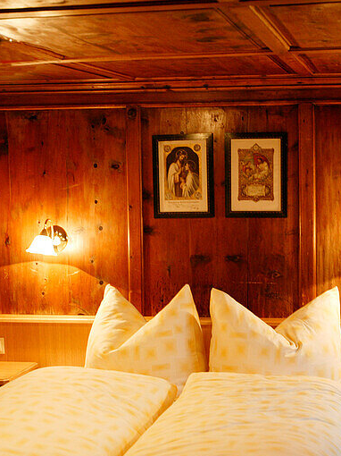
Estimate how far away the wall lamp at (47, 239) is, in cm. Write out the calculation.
Endpoints: (48, 219), (27, 252)
Physical size: about 25.2 cm
Size in the image = sqrt((48 - 27)^2 + (252 - 219)^2) = 39 px
Focal length: about 690 px
Depth = focal length * physical size / size in the image = 690 * 25.2 / 39 = 445.8 cm
